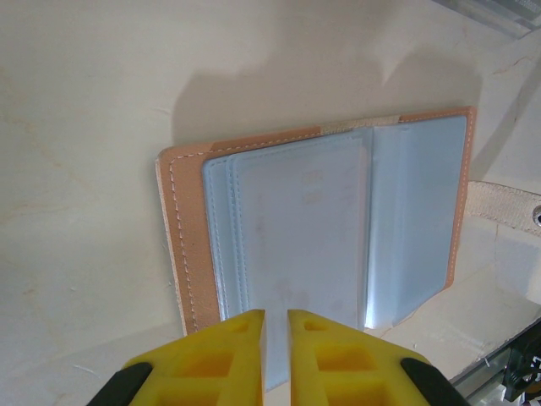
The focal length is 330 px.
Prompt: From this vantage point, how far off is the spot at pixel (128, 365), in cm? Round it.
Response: 6 centimetres

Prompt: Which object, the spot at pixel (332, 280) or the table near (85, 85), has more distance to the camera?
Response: the spot at pixel (332, 280)

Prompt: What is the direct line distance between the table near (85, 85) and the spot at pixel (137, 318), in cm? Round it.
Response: 7 centimetres

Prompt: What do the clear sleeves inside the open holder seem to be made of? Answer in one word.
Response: Plastic

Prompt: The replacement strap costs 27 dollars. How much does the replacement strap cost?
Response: 27 dollars

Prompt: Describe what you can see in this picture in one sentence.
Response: An open brown wallet-like holder with clear sleeves and a strap lies on a pale surface, with my two yellow gripper fingers in front of it.

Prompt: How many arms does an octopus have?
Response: Eight arms

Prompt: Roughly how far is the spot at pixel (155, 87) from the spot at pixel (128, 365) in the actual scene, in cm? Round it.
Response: 7 centimetres

